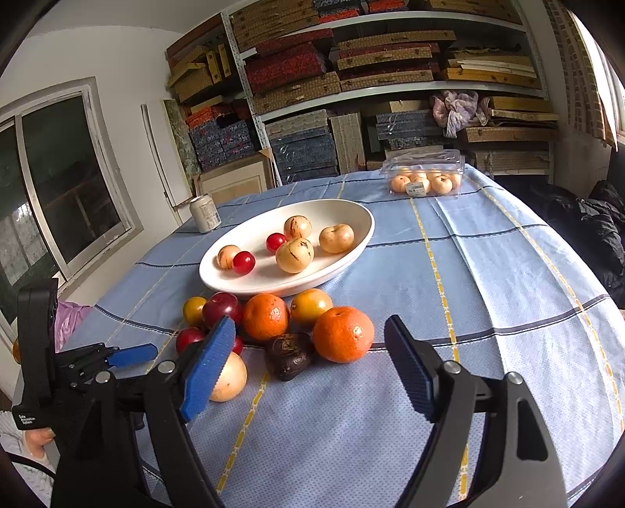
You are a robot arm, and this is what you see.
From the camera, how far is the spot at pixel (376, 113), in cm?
I'd estimate 119.5 centimetres.

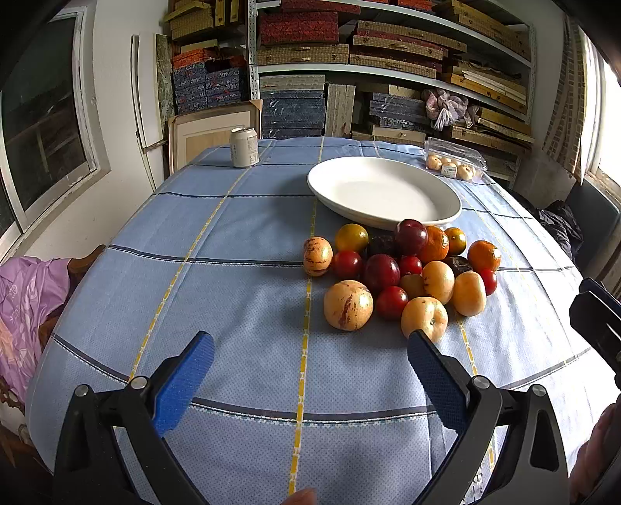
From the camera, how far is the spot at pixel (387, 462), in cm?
I'd estimate 11.8 centimetres.

